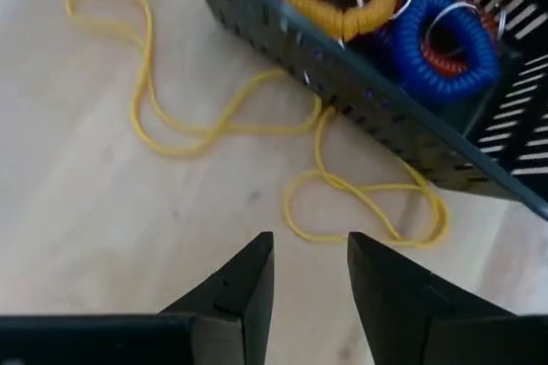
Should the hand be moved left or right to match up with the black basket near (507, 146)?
Right
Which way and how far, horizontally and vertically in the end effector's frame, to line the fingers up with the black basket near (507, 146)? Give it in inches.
Right by 3.1 inches / up by 1.0 inches
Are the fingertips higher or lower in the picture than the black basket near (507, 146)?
Lower
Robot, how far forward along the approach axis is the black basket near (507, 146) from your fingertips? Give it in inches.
1.1 inches
